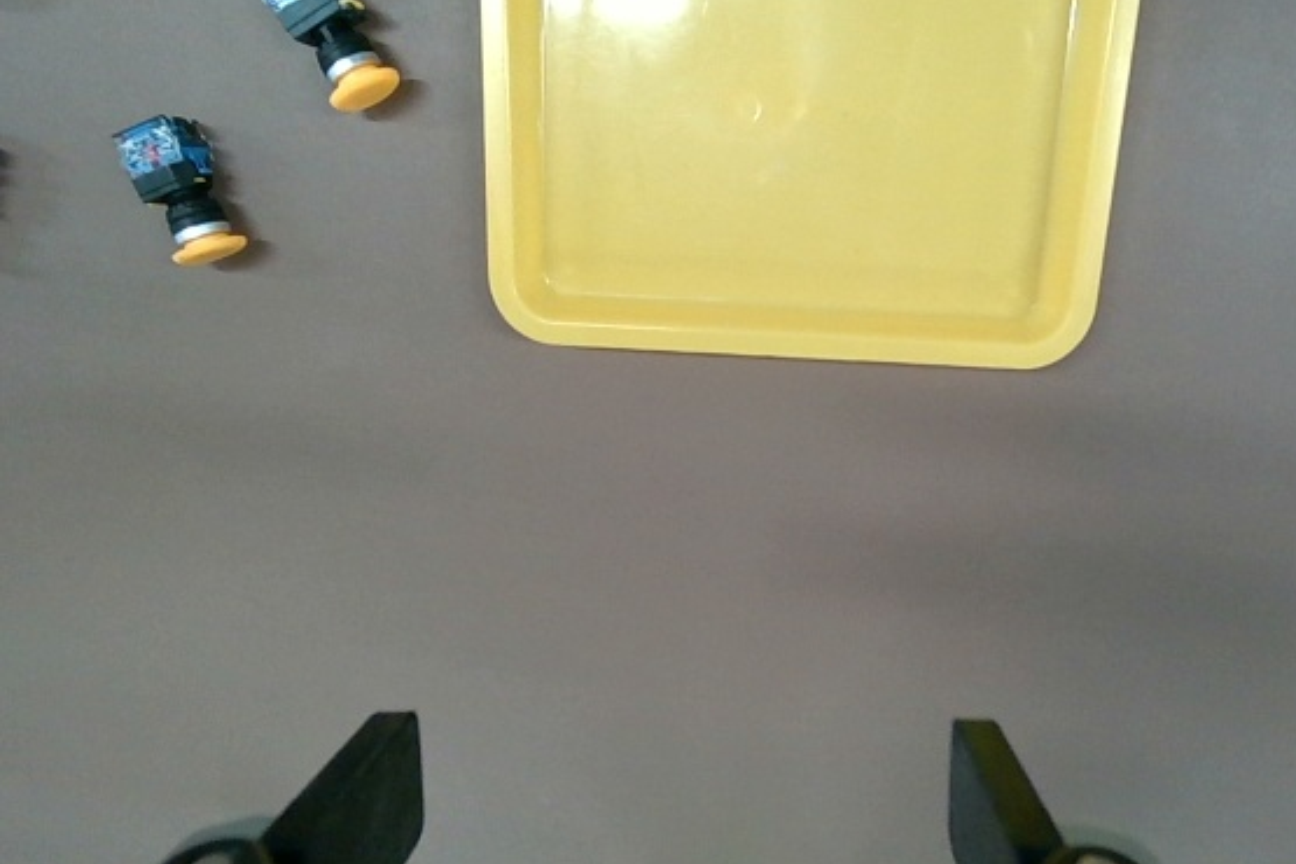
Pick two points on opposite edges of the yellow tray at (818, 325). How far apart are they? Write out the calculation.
Real size ≈ 34.2 cm
Edge pixels: (484, 107), (1124, 107)
Apparent size = 1124 − 484 = 640 px
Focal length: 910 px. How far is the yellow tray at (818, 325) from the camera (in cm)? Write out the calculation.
Distance = focal length × real size ÷ apparent size = 910 × 34.2 ÷ 640 = 48.6 cm
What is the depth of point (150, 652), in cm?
59.5
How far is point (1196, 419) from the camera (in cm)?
53.2
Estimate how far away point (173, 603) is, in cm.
58.5
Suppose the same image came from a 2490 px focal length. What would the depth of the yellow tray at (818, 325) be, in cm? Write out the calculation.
Distance = focal length × real size ÷ apparent size = 2490 × 34.2 ÷ 640 = 133.1 cm
